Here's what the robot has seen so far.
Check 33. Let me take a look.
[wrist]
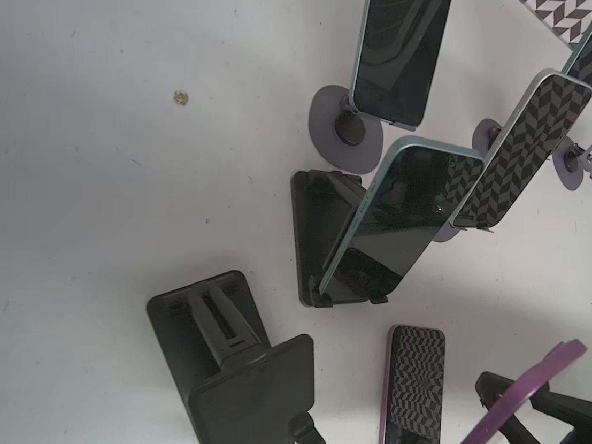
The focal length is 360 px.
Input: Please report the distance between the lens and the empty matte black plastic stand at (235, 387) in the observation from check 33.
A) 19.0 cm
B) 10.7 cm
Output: A
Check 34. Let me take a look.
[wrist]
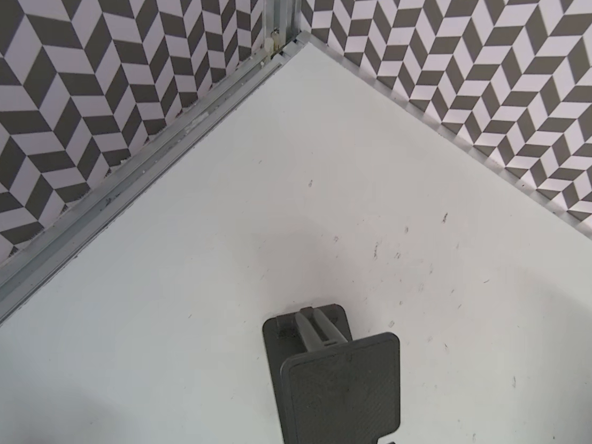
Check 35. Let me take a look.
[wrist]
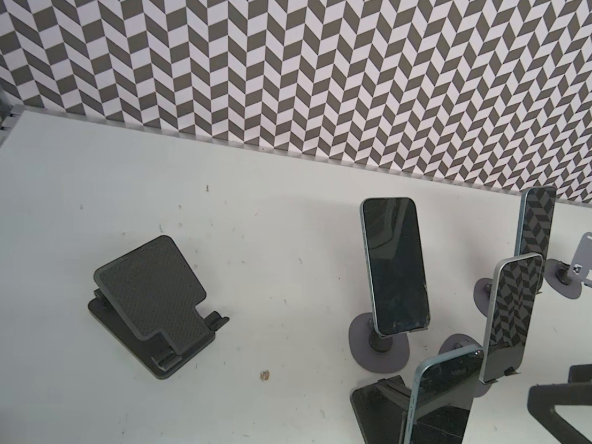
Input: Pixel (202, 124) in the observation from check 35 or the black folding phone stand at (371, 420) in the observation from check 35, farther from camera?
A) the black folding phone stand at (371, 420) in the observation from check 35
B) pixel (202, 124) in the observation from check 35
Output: B
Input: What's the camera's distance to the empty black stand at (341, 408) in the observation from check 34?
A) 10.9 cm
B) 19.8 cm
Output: B
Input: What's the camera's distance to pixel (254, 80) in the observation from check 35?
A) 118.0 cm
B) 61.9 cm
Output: B
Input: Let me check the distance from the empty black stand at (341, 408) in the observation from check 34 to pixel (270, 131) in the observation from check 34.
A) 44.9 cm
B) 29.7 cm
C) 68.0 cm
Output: B
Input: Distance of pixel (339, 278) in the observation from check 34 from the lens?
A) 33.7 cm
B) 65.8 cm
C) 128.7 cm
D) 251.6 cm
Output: A
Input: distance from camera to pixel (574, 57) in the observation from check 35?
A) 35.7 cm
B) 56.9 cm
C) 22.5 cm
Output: B
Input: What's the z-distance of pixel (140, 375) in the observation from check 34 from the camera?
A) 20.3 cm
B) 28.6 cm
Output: B
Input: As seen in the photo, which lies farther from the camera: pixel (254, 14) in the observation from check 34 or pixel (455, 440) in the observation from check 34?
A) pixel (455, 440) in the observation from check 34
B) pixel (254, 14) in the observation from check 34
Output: B
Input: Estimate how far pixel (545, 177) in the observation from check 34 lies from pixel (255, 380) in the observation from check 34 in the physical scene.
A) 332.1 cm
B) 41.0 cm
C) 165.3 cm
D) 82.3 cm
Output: B
